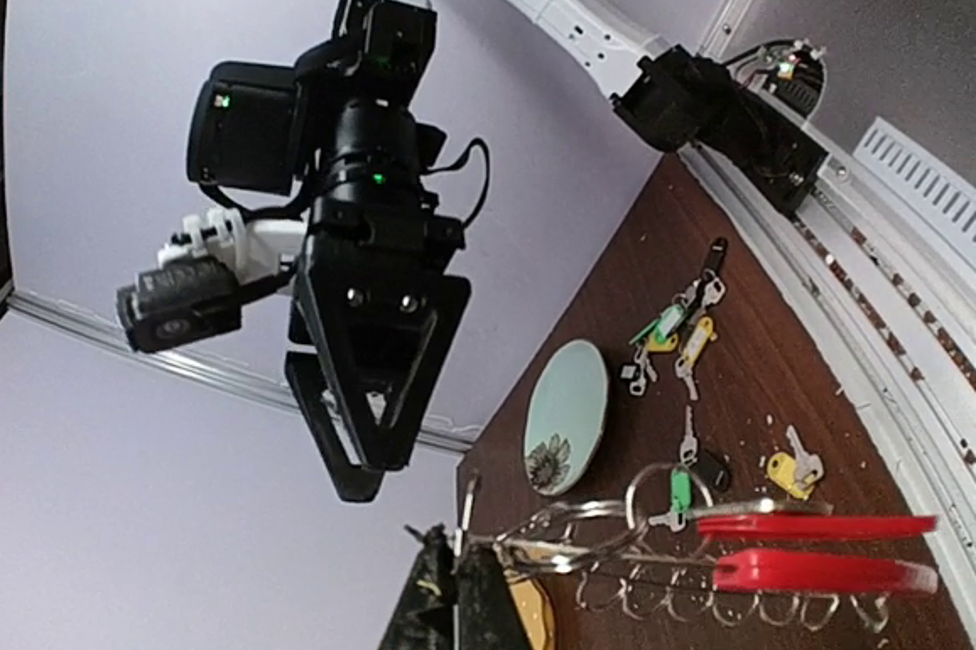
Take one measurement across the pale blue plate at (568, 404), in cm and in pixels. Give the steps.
Actual size ≈ 19.4 cm
Edge pixels: (552, 494), (581, 340)
Size in the image = √((581 − 552)² + (494 − 340)²) = 157 px
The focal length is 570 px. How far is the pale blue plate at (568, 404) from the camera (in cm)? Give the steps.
Depth = focal length × actual size ÷ size in the image = 570 × 19.4 ÷ 157 = 70.4 cm
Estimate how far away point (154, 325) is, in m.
0.207
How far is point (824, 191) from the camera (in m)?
0.394
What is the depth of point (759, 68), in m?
0.507
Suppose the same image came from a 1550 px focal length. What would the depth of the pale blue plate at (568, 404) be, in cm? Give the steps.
Depth = focal length × actual size ÷ size in the image = 1550 × 19.4 ÷ 157 = 191.5 cm
